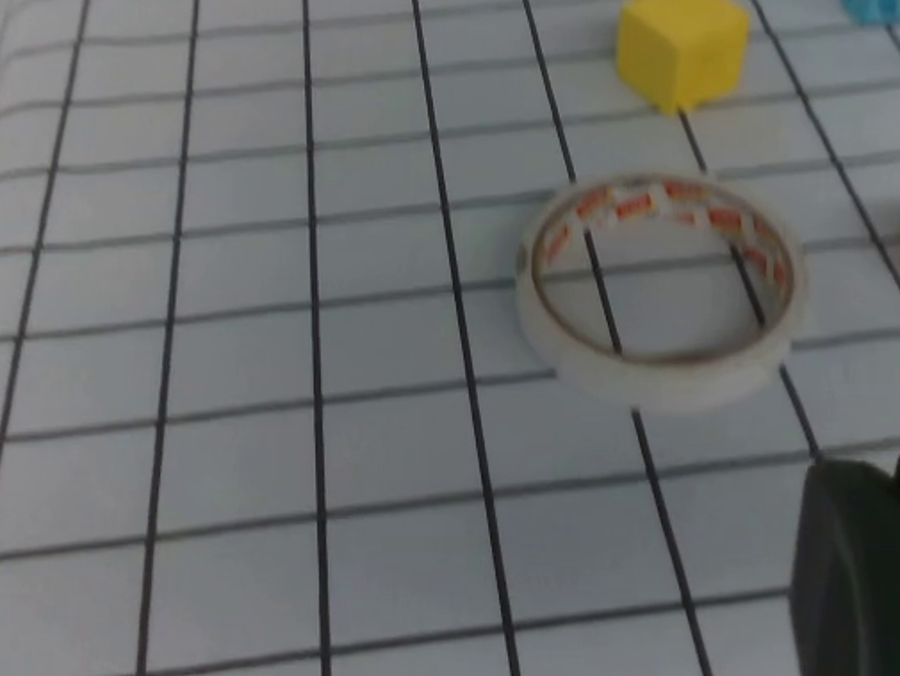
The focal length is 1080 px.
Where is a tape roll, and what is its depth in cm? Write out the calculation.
Position in the image: (710, 377)
Opposite edges: (517, 278), (805, 306)
Size in the image = sqrt((805 - 517)^2 + (306 - 278)^2) = 289 px
True size: about 9.3 cm
Distance = focal length * true size / size in the image = 1080 * 9.3 / 289 = 34.8 cm
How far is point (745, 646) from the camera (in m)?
0.293
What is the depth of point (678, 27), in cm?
42.4
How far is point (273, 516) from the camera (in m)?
0.326
